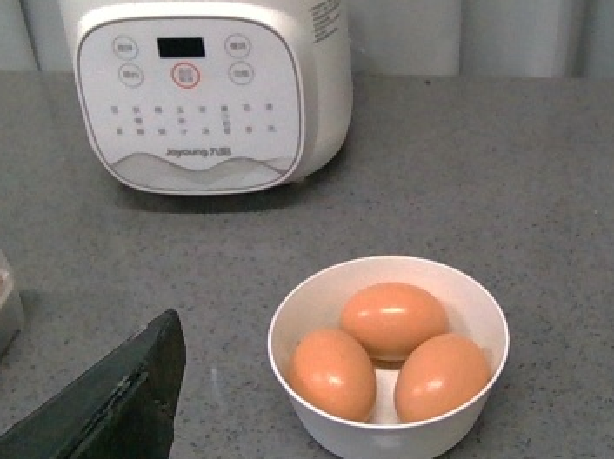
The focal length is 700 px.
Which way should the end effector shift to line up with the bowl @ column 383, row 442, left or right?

left

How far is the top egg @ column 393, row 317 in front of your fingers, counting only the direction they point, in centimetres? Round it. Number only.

20

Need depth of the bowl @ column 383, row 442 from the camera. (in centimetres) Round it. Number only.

31

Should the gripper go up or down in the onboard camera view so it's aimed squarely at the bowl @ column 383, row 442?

down

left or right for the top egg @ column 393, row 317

left

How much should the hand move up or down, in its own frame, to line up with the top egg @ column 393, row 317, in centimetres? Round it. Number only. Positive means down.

18

